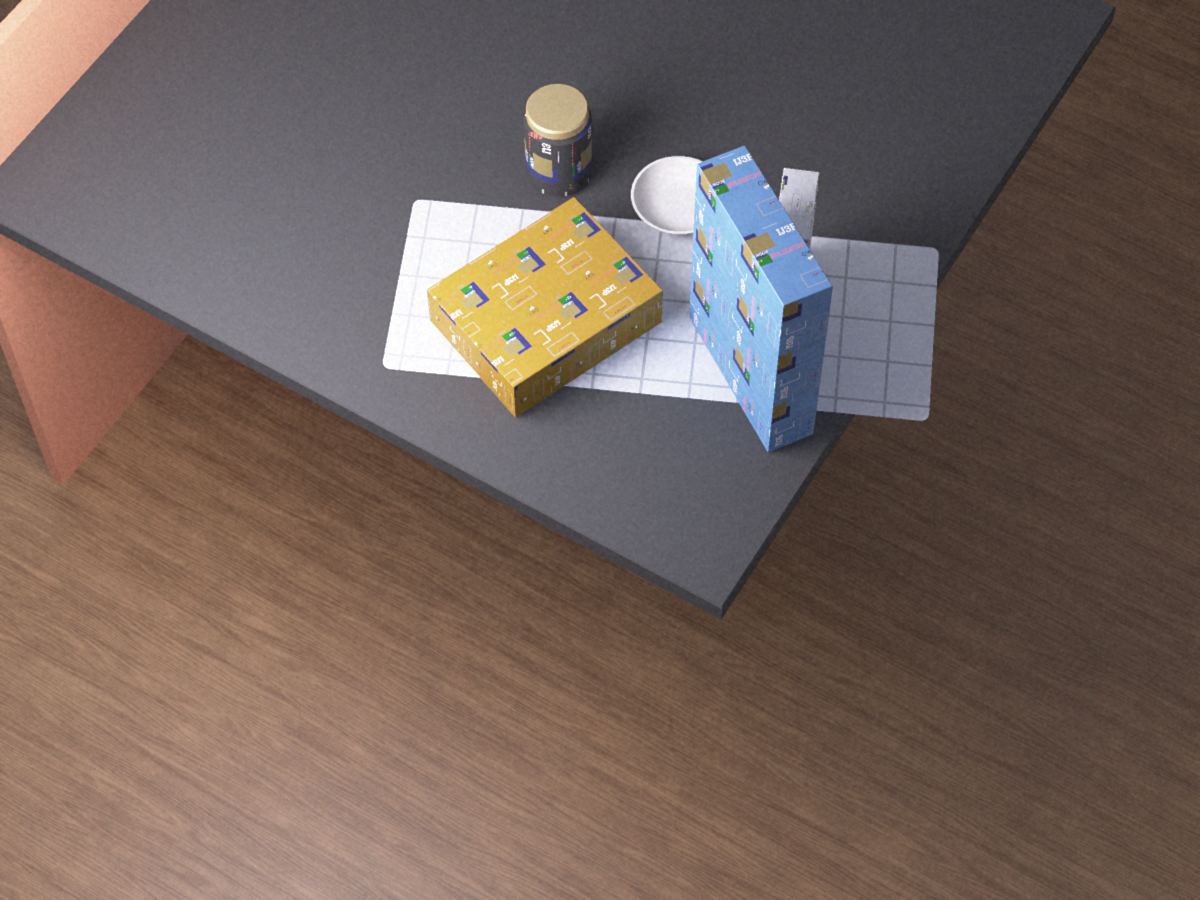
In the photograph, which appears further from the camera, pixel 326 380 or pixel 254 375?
pixel 254 375

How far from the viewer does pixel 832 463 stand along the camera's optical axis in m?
3.528

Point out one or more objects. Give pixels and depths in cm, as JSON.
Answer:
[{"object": "jar", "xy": [558, 140], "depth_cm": 287.2}, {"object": "bowl", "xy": [667, 194], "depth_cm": 295.9}]

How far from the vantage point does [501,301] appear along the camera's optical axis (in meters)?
2.810

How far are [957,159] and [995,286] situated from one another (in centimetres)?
71.4

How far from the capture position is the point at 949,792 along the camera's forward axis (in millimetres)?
3276

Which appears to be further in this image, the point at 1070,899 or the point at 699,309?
the point at 1070,899

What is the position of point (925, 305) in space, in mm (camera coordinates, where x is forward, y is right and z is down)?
(2883, 371, -165)

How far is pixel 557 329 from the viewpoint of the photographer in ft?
9.156

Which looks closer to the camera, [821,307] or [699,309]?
[821,307]

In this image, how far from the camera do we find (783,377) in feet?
8.720

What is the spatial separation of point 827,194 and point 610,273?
306 millimetres

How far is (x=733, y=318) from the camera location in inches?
106.83

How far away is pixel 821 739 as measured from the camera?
3314 millimetres

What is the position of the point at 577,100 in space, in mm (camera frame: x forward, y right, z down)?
(2881, -26, -399)

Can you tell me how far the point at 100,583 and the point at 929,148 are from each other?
4.187 feet

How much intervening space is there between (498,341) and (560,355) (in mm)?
71

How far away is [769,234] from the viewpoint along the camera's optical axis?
2580mm
